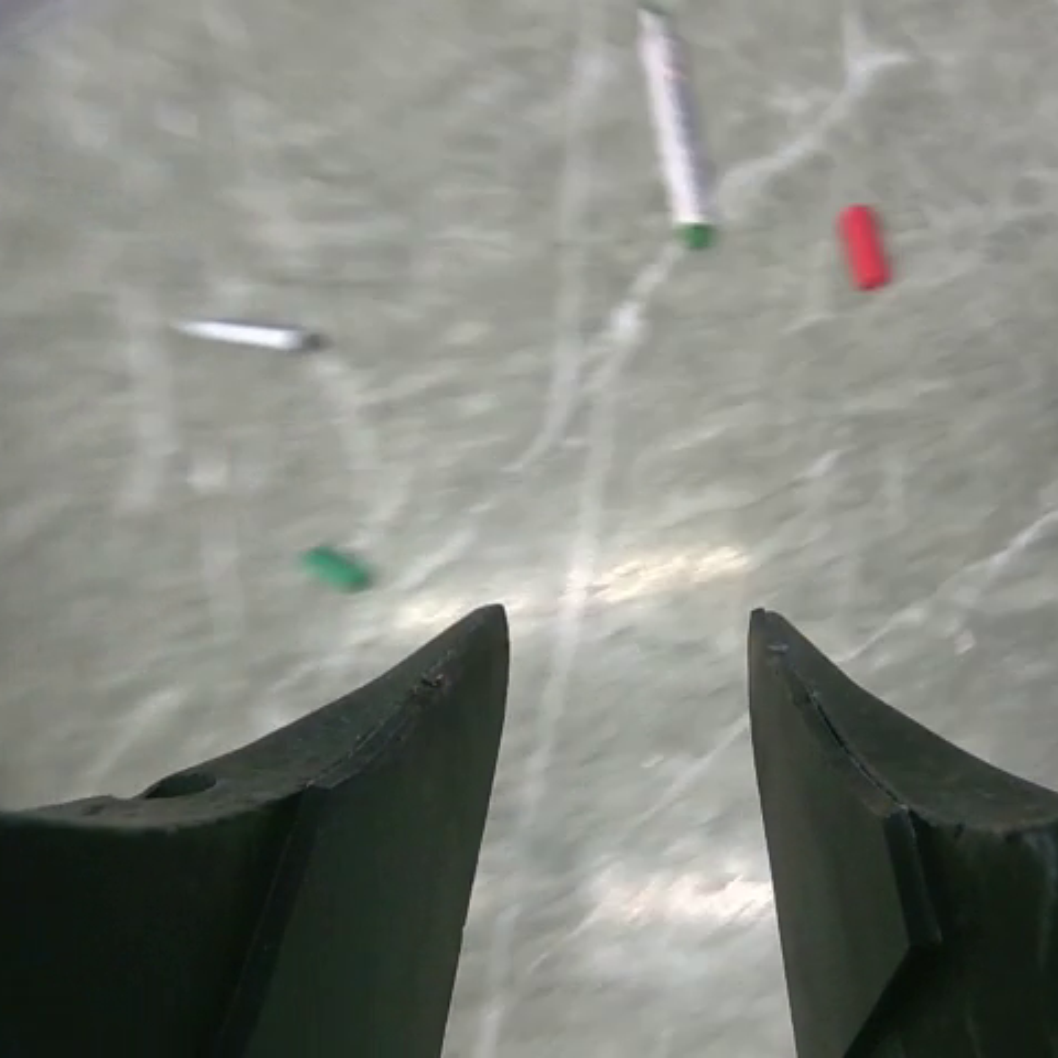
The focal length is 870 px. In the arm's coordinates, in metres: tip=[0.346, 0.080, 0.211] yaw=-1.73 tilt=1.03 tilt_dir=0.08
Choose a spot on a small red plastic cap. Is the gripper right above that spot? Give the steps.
Small red plastic cap: pixel (869, 265)
Spot straight below the gripper: (831, 627)
Error right in the picture ≈ 0.020 m
Error up in the picture ≈ 0.137 m
Picture right, in the arm's axes = (cos(yaw), sin(yaw)) = (cos(-1.73), sin(-1.73)) = (-0.159, -0.987)
Picture up, in the arm's axes = (-sin(yaw), cos(yaw)) = (0.987, -0.159)
Move = error right · picture right + error up · picture up = 0.020 · (-0.159, -0.987) + 0.137 · (0.987, -0.159) = (0.132, -0.042) m
Target = tip + move = (0.346, 0.080) + (0.132, -0.042) = (0.478, 0.038) m
Distance to move = √(0.132² + (-0.042)²) = 0.139 m
Lined up (within 0.02 m)? 0.139 ≥ 0.02, so no
